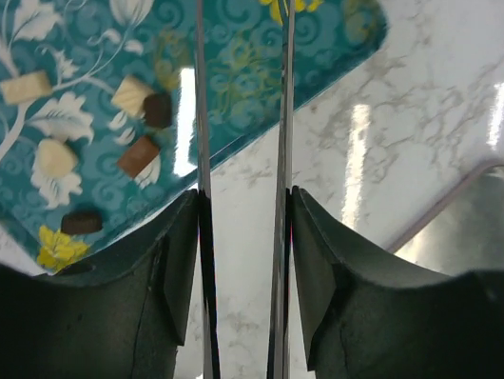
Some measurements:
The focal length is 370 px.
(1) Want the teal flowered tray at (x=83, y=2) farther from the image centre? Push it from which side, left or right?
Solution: right
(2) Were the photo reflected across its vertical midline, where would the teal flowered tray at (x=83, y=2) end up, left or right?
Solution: right
